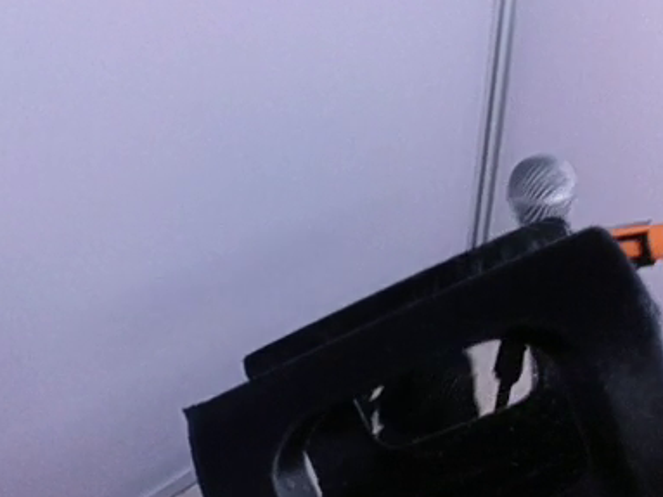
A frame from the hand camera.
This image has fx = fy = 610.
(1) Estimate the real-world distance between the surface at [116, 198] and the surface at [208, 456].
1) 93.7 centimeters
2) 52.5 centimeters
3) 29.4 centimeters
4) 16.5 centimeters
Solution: 2
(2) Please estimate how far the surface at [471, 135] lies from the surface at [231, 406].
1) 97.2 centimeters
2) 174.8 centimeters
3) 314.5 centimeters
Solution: 1
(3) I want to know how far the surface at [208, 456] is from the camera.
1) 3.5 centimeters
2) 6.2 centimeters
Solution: 2
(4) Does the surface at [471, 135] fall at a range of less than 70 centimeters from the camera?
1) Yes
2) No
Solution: 2
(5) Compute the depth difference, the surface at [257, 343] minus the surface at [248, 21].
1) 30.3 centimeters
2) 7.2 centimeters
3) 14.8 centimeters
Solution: 3
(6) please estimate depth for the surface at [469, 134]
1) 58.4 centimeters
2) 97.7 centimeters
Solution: 2
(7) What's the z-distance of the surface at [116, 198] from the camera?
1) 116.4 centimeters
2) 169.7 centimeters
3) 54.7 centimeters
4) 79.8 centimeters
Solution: 3
